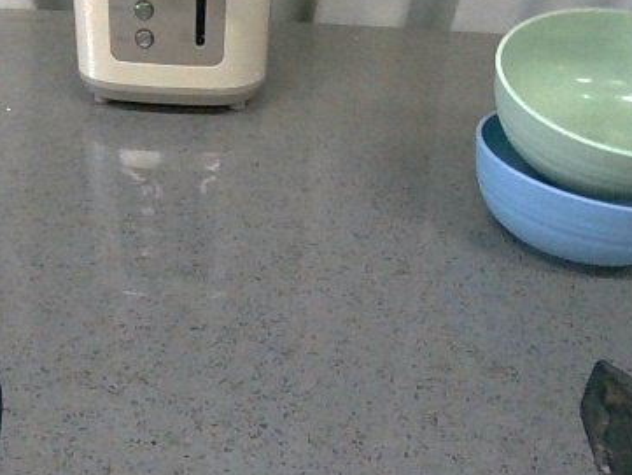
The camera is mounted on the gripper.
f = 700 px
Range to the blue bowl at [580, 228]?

347 millimetres

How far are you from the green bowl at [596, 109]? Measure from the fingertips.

402 millimetres

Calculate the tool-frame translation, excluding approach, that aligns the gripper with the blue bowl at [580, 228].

Right 172 millimetres, then down 100 millimetres

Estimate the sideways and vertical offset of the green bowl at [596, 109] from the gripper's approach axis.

Right 221 millimetres, then down 74 millimetres

